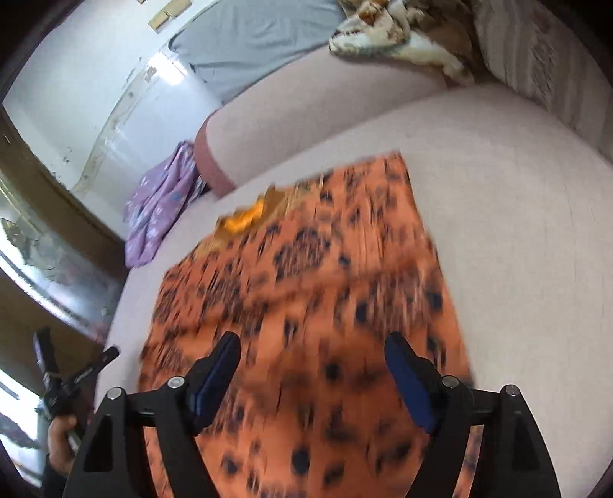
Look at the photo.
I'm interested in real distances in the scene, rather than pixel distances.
Question: How far is pixel (176, 361) from pixel (254, 428)?
Answer: approx. 0.166 meters

Question: So how far away from us is pixel (317, 65) in this picture?
Answer: approx. 0.386 meters

Question: Length of the straight line joining pixel (389, 105) and pixel (281, 408)?
Answer: approx. 0.557 meters

Question: How far does the camera sit from pixel (176, 361)?
Answer: approx. 0.263 meters

Question: Judging from the image, how far is pixel (223, 251) from pixel (317, 65)?
Answer: approx. 0.453 meters

